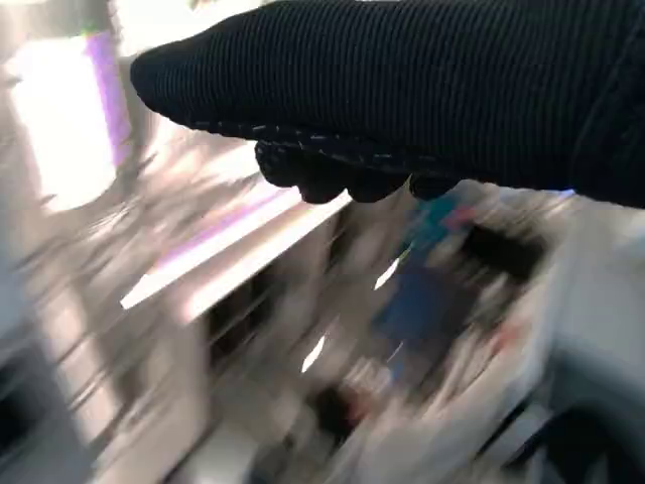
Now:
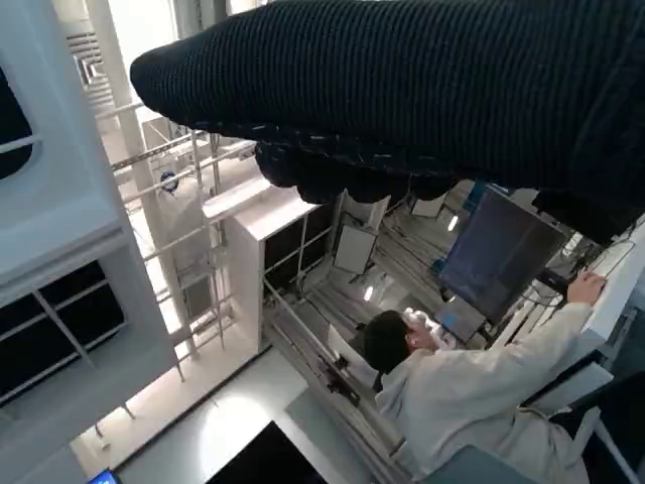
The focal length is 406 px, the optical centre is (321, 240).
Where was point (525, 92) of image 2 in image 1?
on the gripper
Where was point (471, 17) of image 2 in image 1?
on the gripper
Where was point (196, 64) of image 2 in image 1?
on the gripper
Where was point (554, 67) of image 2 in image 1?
on the gripper
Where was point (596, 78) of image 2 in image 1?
on the gripper
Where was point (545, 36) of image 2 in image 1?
on the gripper
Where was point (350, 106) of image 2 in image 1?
on the gripper
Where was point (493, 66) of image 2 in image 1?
on the gripper
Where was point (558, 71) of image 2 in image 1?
on the gripper
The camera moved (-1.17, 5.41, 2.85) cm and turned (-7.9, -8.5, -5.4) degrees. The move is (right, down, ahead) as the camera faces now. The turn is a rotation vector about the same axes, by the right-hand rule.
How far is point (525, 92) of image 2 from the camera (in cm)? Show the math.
In image 1: it moves with the camera, so can't triangulate
Depth ≈ 5.5 cm
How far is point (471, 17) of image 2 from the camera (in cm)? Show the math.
In image 1: it moves with the camera, so can't triangulate
Depth ≈ 5.7 cm
